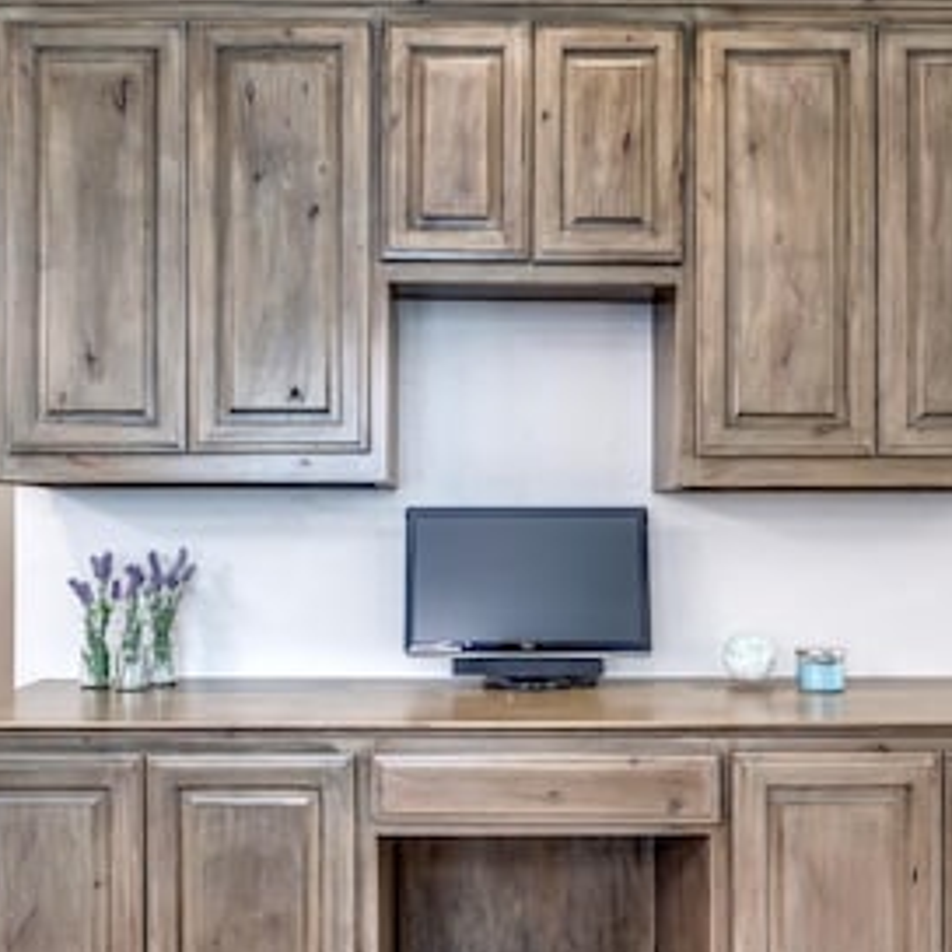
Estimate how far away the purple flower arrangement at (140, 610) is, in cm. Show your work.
Endpoints: (107, 550), (107, 690)
Physical size ≈ 31.3 cm
Size in the image = 690 − 550 = 140 px
Focal length ≈ 1130 px
Distance from the camera = focal length × physical size ÷ size in the image = 1130 × 31.3 ÷ 140 = 252.6 cm
